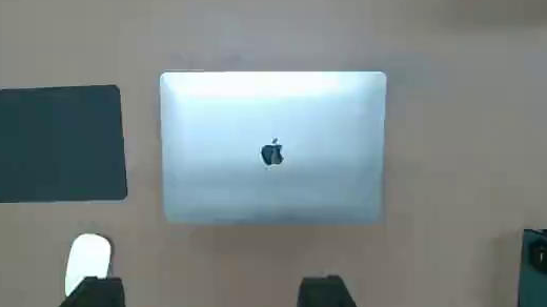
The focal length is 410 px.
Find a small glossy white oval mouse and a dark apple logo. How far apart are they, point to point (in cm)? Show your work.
Small glossy white oval mouse: pixel (88, 259), depth ≈ 57.9 cm
Dark apple logo: pixel (271, 152), depth ≈ 56.0 cm
Gap in the image plane ≈ 30.1 cm
Depth gap = 57.9 - 56.0 = 1.9 cm
Straight-line distance = sqrt(gap in the image plane^2 + depth gap^2) = sqrt(30.1^2 + 1.9^2) = 30.2 cm
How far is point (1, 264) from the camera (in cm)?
60.5
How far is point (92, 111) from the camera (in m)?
0.568
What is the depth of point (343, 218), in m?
0.574
